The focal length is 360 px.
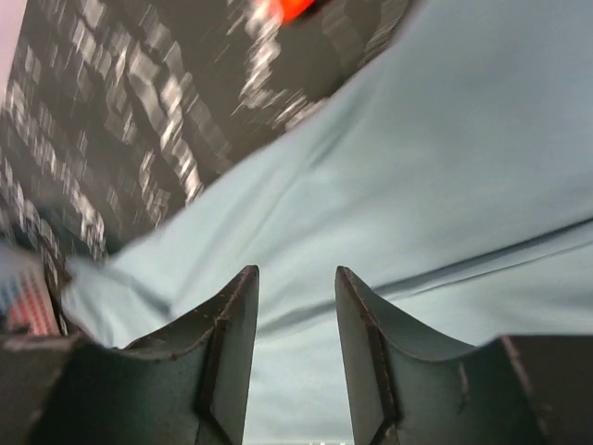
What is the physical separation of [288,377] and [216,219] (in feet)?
0.512

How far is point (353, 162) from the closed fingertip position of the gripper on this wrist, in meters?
0.099

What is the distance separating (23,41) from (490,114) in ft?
1.508

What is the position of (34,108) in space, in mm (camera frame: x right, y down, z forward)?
(-307, -137, 415)

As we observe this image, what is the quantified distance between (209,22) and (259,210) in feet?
0.443

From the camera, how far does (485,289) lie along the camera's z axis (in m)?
0.205

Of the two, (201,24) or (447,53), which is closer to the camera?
(447,53)

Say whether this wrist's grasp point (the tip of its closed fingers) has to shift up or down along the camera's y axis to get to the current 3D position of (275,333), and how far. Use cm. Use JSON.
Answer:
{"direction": "down", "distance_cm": 7.3}

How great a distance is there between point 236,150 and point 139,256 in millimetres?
198

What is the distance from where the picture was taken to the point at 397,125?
201 millimetres

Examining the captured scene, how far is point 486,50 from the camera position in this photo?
0.168m

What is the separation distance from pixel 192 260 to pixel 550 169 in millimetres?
286

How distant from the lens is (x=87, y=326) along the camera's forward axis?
0.500 metres

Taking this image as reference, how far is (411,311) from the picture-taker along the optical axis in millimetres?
236

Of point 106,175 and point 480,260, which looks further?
point 106,175

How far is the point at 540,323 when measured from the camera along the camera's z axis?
0.195 meters

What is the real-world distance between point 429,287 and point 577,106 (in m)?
0.120

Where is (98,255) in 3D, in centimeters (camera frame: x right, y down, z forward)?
(-25.1, 3.6, 44.9)

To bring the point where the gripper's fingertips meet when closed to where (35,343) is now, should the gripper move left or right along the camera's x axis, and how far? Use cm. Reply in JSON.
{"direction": "left", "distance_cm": 2.4}

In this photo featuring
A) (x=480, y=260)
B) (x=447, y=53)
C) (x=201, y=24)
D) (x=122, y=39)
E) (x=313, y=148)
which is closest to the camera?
(x=447, y=53)

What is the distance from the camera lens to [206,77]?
10.44 inches

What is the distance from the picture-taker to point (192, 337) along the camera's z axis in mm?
77

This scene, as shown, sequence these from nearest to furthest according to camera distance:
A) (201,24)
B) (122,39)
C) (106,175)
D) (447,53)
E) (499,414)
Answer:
(499,414) → (447,53) → (201,24) → (122,39) → (106,175)

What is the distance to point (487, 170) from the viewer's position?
0.185 metres

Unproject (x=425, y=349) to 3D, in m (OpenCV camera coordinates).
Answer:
(0.024, 0.023, 0.068)

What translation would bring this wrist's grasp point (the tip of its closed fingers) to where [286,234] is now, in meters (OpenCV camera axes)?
(-0.008, -0.014, 0.121)

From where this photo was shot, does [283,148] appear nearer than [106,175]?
Yes
